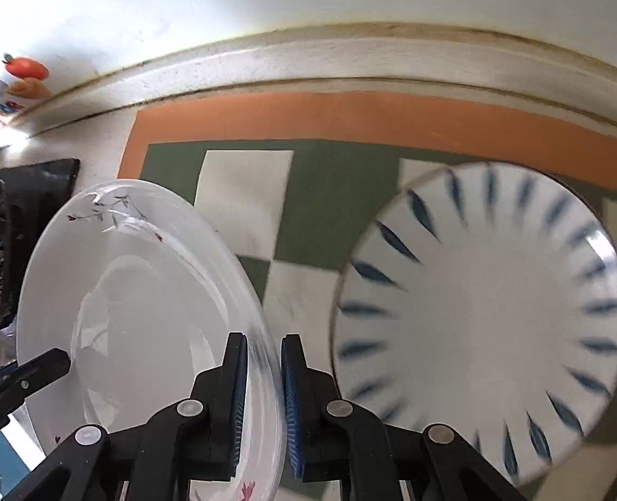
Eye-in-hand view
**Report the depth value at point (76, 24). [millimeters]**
roughly 162 mm

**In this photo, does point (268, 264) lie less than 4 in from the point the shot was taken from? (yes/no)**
no

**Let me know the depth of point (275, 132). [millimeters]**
roughly 229 mm

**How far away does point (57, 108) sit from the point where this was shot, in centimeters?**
roughly 29 cm

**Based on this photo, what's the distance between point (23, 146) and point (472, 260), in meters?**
roughly 0.63 m

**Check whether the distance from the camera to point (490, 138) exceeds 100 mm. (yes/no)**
yes

